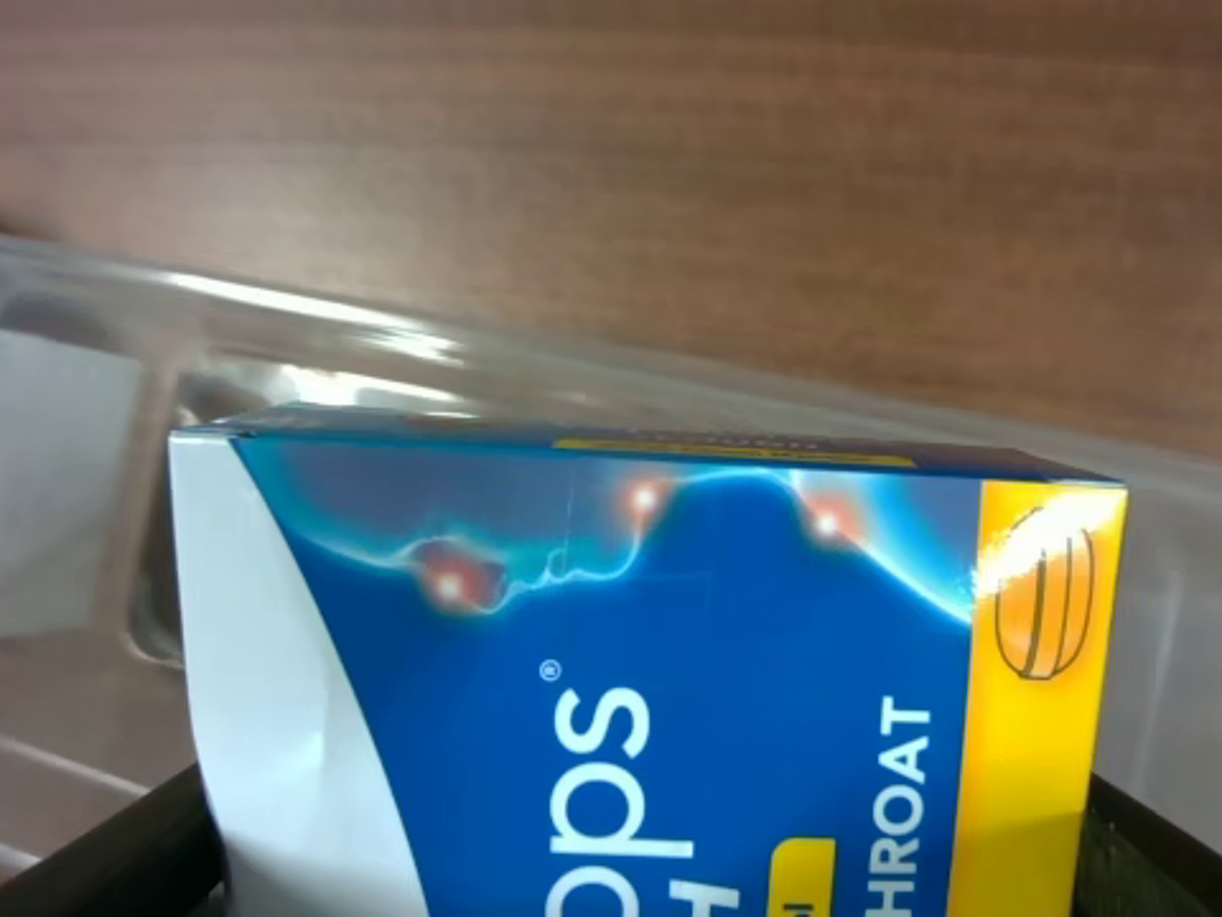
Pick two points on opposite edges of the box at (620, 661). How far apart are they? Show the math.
Actual size ≈ 7.5 cm
Edges: (188, 659), (1102, 664)
Size in the image = sqrt((1102 - 188)^2 + (664 - 659)^2) = 914 px
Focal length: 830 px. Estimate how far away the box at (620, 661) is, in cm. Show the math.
Distance from the camera = focal length * actual size / size in the image = 830 * 7.5 / 914 = 6.8 cm
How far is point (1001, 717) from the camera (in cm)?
6.8
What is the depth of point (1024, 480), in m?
0.07
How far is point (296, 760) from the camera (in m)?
0.07
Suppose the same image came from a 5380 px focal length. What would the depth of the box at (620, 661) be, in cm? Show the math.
Distance from the camera = focal length * actual size / size in the image = 5380 * 7.5 / 914 = 44.1 cm
